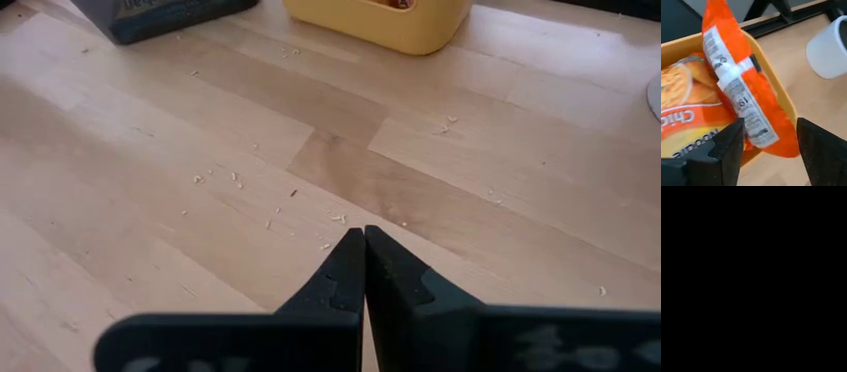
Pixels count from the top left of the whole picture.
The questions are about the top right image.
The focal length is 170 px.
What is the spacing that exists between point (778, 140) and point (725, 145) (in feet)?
0.194

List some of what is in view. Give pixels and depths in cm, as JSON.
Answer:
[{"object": "upright orange packet", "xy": [737, 88], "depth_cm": 11.2}]

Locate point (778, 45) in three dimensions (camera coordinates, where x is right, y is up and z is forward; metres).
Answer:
(0.047, 0.091, 0.318)

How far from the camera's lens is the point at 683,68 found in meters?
0.140

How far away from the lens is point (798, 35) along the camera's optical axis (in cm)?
34.7

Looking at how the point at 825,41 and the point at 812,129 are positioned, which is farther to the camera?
the point at 825,41

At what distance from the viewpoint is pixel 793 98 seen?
29.8cm

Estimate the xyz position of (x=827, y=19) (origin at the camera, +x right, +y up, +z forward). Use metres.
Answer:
(0.175, 0.175, 0.399)

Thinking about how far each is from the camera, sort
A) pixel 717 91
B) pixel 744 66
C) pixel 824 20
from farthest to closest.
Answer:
pixel 824 20 > pixel 717 91 > pixel 744 66

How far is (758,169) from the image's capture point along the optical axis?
237 millimetres

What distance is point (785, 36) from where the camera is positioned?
331 mm

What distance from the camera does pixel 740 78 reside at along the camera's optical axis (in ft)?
0.359

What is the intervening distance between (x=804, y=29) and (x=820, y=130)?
0.325m

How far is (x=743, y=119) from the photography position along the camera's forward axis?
102 millimetres

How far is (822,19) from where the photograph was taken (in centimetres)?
39.3

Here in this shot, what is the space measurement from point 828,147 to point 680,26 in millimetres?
1221

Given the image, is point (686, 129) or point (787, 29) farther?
point (787, 29)

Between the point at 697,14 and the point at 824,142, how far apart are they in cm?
129.1
